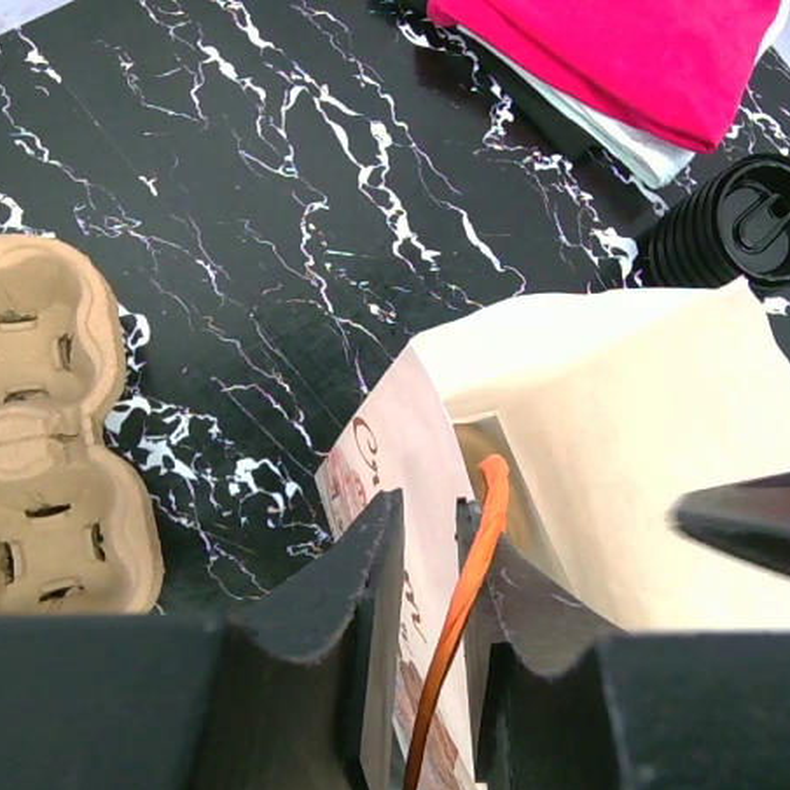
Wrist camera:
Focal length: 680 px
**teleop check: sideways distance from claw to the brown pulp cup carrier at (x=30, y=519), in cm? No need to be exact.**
Left by 22cm.

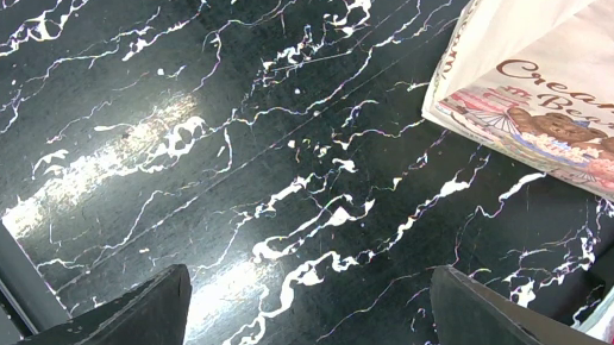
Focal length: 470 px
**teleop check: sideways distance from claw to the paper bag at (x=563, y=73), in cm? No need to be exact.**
Right by 13cm.

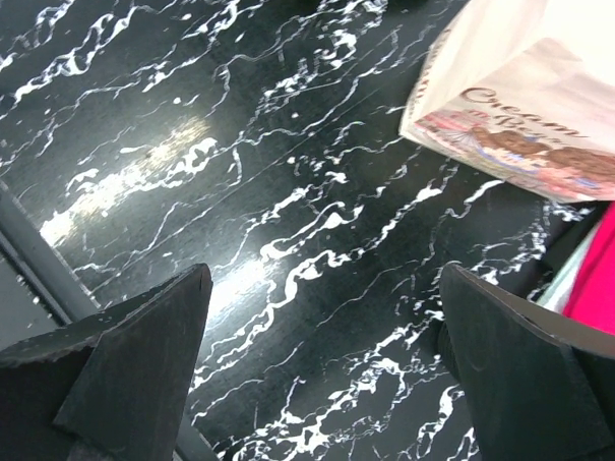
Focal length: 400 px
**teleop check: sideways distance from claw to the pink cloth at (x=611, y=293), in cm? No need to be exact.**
Right by 29cm.

